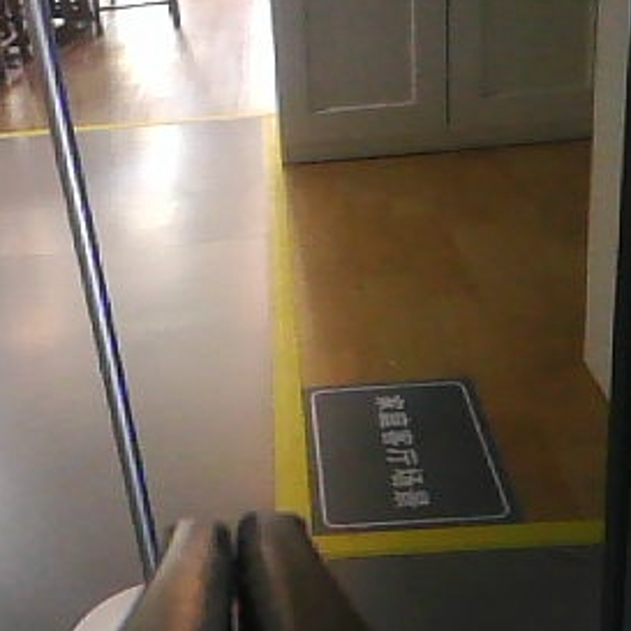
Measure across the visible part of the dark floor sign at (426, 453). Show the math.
True size ≈ 29.0 cm
Endpoints: (313, 461), (493, 449)
Apparent size = sqrt((493 - 313)^2 + (461 - 449)^2) = 180 px
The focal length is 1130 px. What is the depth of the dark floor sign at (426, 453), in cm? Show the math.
Depth = focal length * true size / apparent size = 1130 * 29.0 / 180 = 182.1 cm
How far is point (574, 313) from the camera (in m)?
2.232
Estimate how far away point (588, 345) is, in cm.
202.9
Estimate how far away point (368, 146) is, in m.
3.241
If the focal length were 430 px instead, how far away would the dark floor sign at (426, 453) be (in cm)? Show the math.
Depth = focal length * true size / apparent size = 430 * 29.0 / 180 = 69.3 cm
